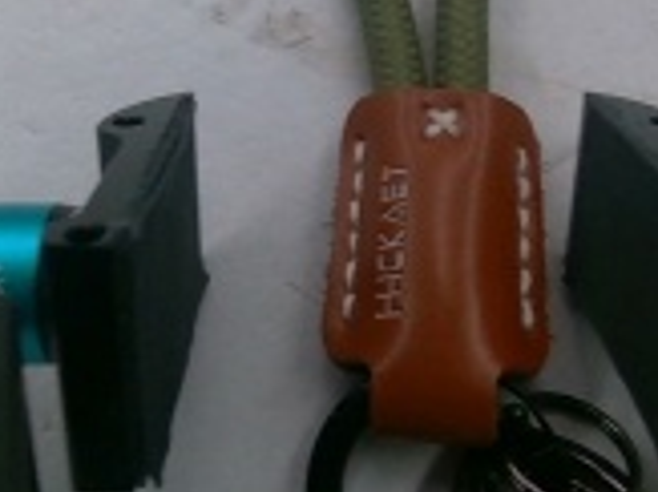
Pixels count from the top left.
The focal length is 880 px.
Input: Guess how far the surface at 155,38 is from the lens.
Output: The distance from the camera to the surface at 155,38 comes out to 119 mm.
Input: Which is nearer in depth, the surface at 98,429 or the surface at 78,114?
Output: Checking the surface at 98,429 against the surface at 78,114, the one with less depth is the surface at 98,429.
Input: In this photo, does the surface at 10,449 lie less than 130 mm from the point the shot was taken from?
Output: yes
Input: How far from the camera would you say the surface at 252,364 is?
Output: The surface at 252,364 appears at a camera distance of 104 mm.
